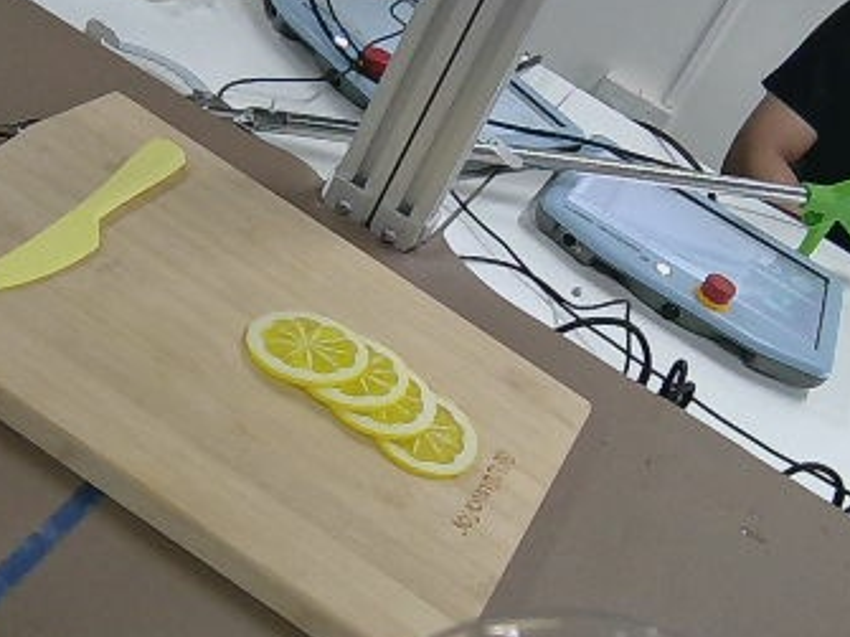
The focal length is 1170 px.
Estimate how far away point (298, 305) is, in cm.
60.1
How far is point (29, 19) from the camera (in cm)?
73.2
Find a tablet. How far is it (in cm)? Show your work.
Position in the image: (653, 237)
Edge pixels: (554, 177), (832, 345)
Apparent size = √((832 - 554)² + (345 - 177)²) = 325 px
Real size ≈ 29.7 cm
Distance from the camera = focal length × real size / apparent size = 1170 × 29.7 / 325 = 106.9 cm
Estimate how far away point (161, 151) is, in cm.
64.0
